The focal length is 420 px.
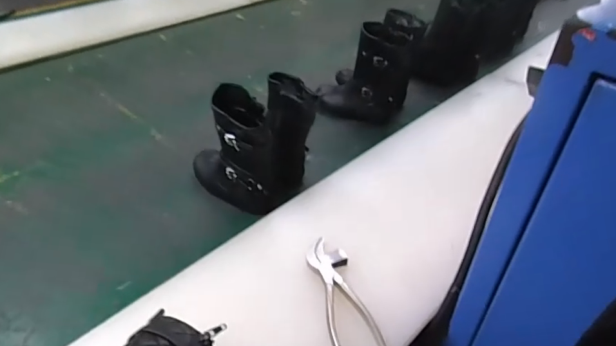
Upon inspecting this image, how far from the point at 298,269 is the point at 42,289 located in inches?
13.22

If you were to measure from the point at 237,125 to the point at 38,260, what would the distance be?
1.107 feet

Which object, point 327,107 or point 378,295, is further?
point 327,107

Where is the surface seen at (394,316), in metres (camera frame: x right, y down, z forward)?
(0.111, 0.184, 0.537)

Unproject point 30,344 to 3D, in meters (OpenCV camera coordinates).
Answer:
(-0.324, 0.200, 0.491)

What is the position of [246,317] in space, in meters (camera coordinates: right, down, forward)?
(-0.067, 0.158, 0.458)

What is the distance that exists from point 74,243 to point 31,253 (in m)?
0.057

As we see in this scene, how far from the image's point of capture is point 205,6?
1451 millimetres

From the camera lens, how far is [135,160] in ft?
2.493

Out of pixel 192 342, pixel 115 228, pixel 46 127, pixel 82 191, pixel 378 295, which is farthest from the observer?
pixel 46 127

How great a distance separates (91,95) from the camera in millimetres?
962

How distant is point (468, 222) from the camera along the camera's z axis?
1.638 ft

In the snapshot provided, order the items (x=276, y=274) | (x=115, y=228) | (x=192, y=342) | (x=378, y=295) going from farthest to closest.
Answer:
(x=115, y=228) → (x=378, y=295) → (x=276, y=274) → (x=192, y=342)

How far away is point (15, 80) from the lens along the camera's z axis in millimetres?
1004

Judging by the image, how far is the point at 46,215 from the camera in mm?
642

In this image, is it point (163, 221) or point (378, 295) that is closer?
point (378, 295)

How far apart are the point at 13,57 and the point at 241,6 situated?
722 mm

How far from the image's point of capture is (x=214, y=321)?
1.489ft

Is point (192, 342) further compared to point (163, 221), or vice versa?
point (163, 221)

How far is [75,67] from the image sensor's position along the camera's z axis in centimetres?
107.0

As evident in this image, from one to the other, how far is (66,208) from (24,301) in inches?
6.39

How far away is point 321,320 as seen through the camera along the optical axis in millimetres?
449

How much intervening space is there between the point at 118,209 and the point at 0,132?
1.355ft
